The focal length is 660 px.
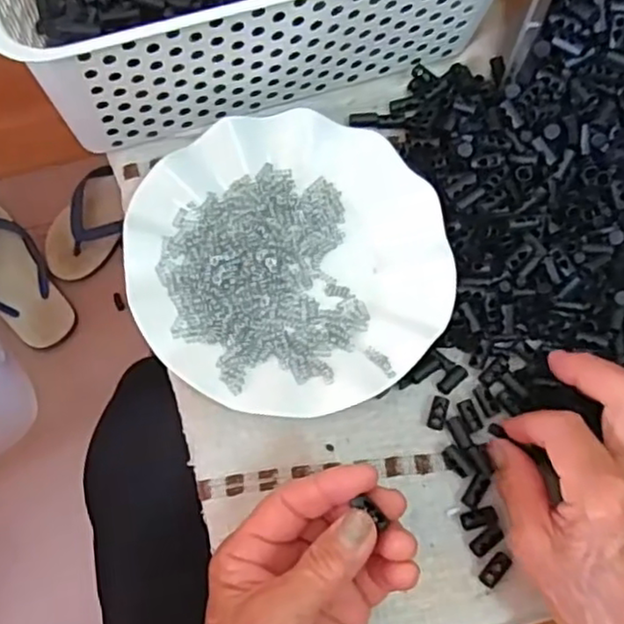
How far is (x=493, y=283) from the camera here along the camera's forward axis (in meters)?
0.389

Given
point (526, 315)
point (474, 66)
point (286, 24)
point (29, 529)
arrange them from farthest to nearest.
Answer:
point (29, 529) → point (474, 66) → point (526, 315) → point (286, 24)

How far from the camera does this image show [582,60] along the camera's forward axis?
15.07 inches

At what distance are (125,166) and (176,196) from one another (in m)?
0.049

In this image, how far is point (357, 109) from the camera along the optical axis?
1.441ft

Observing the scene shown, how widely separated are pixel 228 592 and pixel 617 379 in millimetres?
212

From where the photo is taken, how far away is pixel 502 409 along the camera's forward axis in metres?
0.381

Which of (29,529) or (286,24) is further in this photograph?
(29,529)

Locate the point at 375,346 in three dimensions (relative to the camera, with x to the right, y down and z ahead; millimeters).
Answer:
(36, 20, 379)

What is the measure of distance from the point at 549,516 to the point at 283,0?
28.8 cm

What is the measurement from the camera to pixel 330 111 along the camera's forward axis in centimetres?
43.6

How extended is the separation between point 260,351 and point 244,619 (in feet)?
0.462

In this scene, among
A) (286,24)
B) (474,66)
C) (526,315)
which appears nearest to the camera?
(286,24)

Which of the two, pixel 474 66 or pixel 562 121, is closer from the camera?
pixel 562 121

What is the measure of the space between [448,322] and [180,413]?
161mm

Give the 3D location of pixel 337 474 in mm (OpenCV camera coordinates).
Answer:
(12, 76, 315)

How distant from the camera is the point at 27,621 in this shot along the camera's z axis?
786mm

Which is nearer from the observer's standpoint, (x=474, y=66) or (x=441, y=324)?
(x=441, y=324)

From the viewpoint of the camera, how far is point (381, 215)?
1.341ft

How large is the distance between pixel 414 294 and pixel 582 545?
156 mm

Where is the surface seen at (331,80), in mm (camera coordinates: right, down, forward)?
(13, -150, 429)

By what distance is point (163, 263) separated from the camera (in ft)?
1.252

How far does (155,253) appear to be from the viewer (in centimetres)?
38.1
